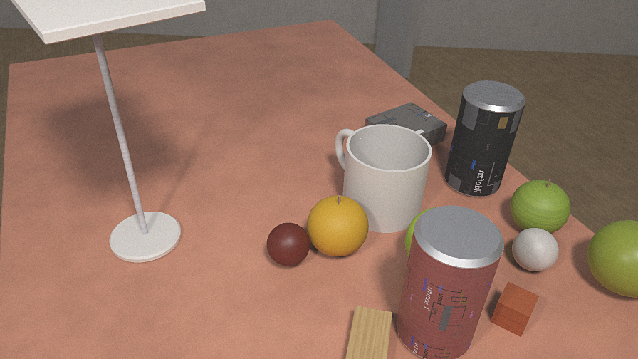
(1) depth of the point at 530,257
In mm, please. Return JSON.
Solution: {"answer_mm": 494}
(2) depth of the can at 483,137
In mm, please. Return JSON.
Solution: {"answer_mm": 554}
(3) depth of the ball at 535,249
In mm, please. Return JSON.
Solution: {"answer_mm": 492}
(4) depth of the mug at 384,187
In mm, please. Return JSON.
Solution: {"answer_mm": 518}
